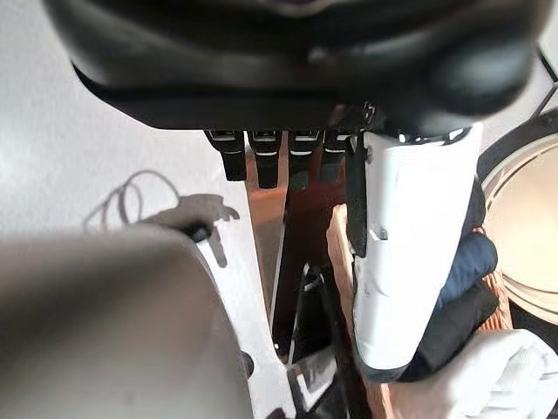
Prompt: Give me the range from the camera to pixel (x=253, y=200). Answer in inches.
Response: The depth is 25.2in.

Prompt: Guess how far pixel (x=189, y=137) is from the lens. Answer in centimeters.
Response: Estimated at 61.0cm.

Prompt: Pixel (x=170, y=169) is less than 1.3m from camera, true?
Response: yes

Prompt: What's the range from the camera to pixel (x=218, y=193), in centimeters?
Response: About 61.4cm.

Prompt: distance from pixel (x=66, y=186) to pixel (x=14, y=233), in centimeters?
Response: Around 10.9cm.

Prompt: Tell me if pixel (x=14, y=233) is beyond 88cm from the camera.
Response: no

